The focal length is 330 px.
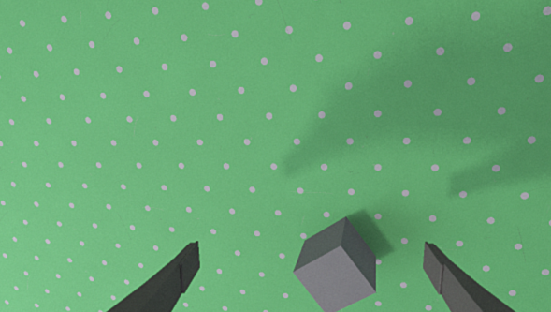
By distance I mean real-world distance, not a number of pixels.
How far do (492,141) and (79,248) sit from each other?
11.98 inches

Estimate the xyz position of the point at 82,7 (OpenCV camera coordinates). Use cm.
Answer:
(-11.8, -9.2, 21.7)

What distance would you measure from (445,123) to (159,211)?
20.0 centimetres

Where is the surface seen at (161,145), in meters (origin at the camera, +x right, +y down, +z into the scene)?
(-0.075, -0.007, 0.232)

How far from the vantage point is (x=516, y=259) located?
185 mm

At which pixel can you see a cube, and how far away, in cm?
[337,267], 18.2 cm

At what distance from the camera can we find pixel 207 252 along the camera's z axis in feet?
0.81

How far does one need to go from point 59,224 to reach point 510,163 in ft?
1.05

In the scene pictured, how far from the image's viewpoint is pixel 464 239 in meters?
0.19

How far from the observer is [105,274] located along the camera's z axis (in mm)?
283

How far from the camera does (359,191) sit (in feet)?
0.66

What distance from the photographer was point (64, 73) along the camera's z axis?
0.24 metres

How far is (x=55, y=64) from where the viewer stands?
236 millimetres

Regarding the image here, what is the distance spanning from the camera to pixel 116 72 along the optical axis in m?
0.22
